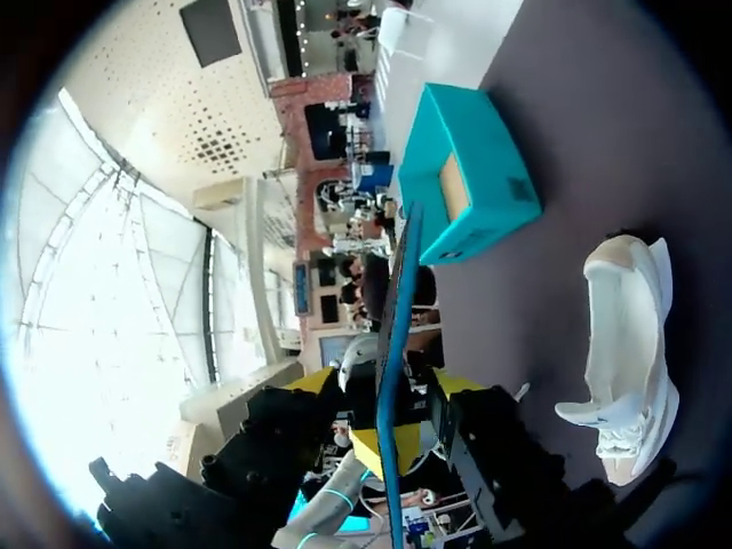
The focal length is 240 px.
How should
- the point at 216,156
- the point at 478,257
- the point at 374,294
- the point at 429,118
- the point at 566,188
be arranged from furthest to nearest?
1. the point at 216,156
2. the point at 374,294
3. the point at 478,257
4. the point at 429,118
5. the point at 566,188

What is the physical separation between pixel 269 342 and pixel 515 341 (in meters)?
7.737

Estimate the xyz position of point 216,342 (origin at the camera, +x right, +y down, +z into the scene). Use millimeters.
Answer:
(-5161, 1906, 5998)

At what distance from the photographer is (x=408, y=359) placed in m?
2.274

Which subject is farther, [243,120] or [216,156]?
[216,156]

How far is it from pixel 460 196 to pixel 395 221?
418.1cm

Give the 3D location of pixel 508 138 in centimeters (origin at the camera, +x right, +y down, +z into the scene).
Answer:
(22.5, -25.6, 33.5)

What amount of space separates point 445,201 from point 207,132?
7.733m

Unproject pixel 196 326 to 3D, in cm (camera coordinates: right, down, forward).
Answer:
(-549.3, 133.5, 541.6)

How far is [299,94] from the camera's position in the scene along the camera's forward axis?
454.6cm

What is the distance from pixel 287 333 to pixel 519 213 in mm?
7811

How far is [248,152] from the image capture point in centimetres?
536.3

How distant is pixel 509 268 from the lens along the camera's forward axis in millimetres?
436

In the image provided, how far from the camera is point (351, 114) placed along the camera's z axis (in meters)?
5.231

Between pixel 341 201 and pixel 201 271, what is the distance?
5.245 meters

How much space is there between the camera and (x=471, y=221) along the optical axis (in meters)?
0.344

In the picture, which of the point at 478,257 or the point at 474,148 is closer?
the point at 474,148

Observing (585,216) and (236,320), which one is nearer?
(585,216)

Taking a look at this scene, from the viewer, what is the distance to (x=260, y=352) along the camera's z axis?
6.737 m

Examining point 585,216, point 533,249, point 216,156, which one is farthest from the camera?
point 216,156

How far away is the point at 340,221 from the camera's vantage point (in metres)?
6.162

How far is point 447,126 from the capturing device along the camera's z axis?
0.319 metres

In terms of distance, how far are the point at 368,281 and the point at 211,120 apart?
23.112 ft
